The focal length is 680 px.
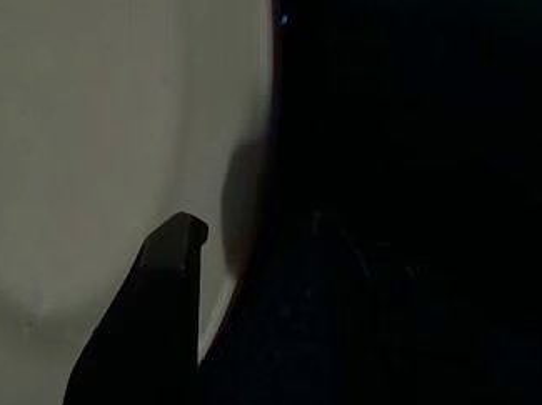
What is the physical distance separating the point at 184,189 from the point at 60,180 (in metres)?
0.06

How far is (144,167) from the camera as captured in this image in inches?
6.17

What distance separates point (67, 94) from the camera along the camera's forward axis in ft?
0.59

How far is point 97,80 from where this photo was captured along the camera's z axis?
0.17 m

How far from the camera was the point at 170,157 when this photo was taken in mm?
148

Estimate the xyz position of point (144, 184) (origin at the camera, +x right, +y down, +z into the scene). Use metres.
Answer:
(-0.030, -0.004, 0.157)

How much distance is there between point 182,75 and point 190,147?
0.02 metres

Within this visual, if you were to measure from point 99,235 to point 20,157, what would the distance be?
0.158ft

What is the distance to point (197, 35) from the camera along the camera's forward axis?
0.444 ft

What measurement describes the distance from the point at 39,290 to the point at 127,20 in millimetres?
81

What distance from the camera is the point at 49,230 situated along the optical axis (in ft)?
0.61

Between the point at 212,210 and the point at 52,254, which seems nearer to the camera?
the point at 212,210

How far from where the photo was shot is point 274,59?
4.32 inches

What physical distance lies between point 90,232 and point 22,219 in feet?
0.12

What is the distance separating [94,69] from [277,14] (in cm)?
7.6

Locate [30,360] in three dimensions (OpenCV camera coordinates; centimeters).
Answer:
(-6.6, 4.3, 18.5)

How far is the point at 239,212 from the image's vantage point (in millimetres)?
118

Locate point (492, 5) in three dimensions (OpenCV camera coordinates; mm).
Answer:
(39, -35, 123)

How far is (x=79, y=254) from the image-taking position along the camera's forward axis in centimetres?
17.7

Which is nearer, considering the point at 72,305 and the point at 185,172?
the point at 185,172

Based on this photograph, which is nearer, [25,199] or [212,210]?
[212,210]
